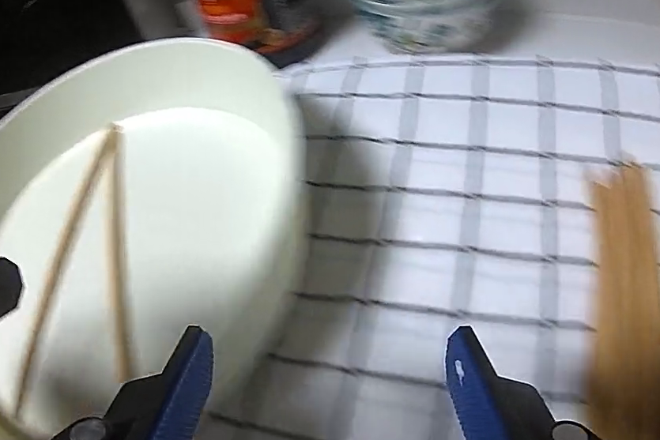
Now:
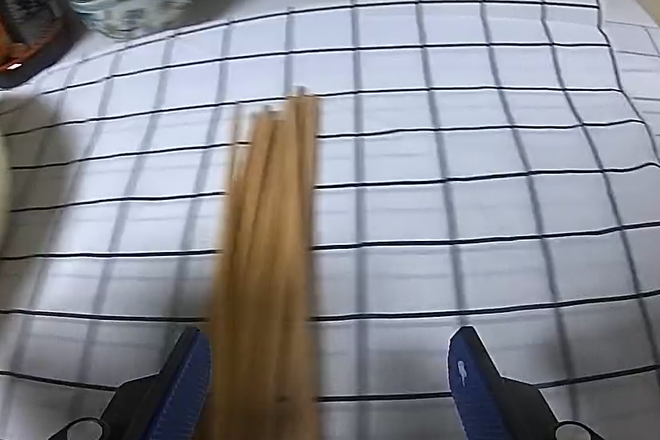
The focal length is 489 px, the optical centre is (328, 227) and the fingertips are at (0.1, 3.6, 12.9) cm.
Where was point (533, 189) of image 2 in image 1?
out of view
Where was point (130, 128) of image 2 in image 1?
[447, 162]
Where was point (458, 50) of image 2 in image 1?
out of view
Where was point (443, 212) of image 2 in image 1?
out of view
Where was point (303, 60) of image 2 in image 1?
[626, 124]
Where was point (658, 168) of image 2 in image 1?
out of view
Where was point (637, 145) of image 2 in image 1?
out of view
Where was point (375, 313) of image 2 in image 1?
out of view
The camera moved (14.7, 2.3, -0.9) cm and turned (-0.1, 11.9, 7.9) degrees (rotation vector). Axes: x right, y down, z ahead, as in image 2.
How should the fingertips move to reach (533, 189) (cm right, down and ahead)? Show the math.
Same point in image 1: out of view, so can't triangulate
Depth ≈ 25.2 cm
Right of the camera ≈ 11.3 cm
Down from the camera ≈ -2.1 cm
From the fingertips = (right, down, depth) - fingertips = (11.3, -2.1, 25.2) - (0.1, 3.6, 12.9) = (11.2, -5.7, 12.3) cm
Between the fingers? no
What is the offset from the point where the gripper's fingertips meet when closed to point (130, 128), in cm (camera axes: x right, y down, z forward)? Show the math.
Same point in image 1: (447, 162)
Lens distortion: too large to triangulate
Depth ≈ 32.2 cm
Right of the camera ≈ -14.1 cm
Down from the camera ≈ -7.1 cm
From the fingertips = (right, down, depth) - fingertips = (-14.1, -7.1, 32.2) - (0.1, 3.6, 12.9) = (-14.2, -10.7, 19.3) cm
Between the fingers? no
